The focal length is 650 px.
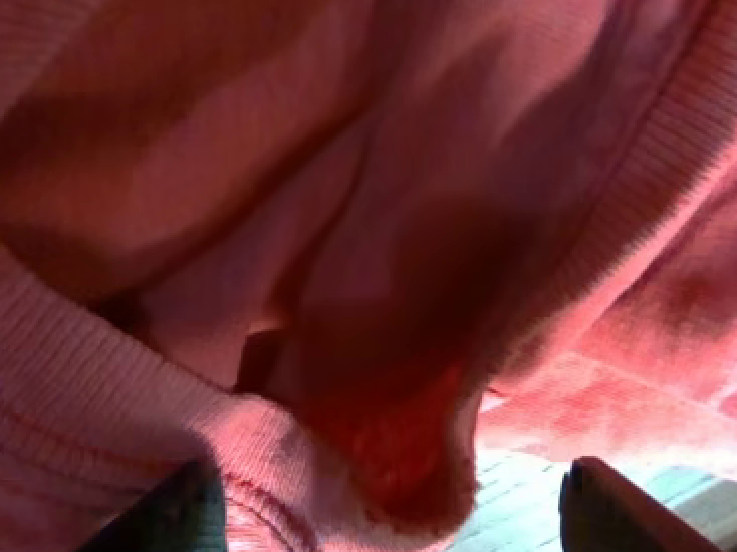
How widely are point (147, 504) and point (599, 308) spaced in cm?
6.4

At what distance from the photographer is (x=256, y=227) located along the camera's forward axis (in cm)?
9.0

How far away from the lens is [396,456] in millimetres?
99

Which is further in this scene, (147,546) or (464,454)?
(464,454)

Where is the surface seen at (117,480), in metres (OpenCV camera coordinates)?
(-0.033, 0.027, 0.086)

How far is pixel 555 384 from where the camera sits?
11.8cm

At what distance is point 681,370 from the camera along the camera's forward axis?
0.095 m

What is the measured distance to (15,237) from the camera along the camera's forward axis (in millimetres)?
79

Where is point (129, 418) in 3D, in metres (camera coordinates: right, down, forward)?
(-0.030, 0.018, 0.084)

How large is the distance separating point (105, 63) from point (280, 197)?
0.088 ft

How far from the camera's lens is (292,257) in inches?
3.65

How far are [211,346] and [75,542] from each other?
3.0 cm

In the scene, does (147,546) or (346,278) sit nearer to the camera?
(147,546)

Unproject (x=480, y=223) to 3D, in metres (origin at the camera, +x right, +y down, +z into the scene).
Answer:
(0.016, -0.007, 0.090)

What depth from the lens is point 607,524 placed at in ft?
0.247

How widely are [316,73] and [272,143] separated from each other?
1.1 centimetres

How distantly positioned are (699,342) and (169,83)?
0.080m

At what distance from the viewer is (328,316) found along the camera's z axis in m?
0.098

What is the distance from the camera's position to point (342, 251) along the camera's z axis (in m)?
0.093
